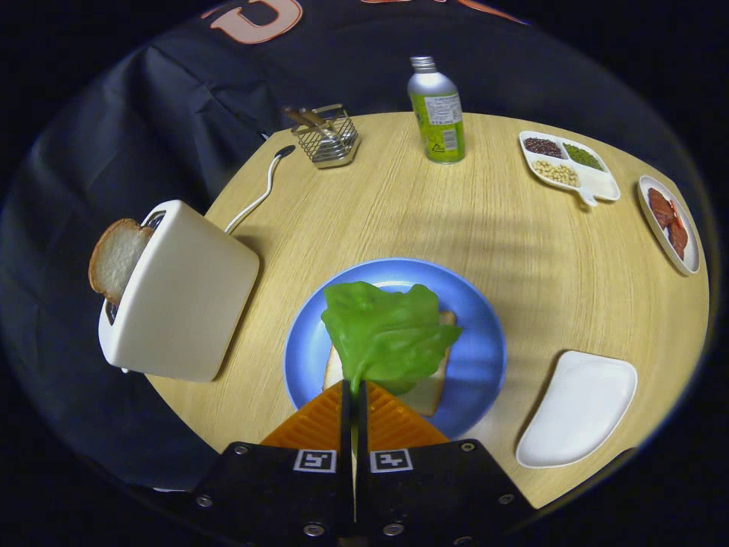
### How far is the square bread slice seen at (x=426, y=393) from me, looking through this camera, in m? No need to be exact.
Approx. 0.18 meters

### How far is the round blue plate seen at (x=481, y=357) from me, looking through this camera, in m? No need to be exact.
Approx. 0.19 meters

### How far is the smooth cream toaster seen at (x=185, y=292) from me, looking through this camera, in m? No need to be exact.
Approx. 0.22 meters

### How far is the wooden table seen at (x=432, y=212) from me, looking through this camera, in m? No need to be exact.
Approx. 0.30 meters

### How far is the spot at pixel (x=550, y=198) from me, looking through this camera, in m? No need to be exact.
Approx. 0.24 meters

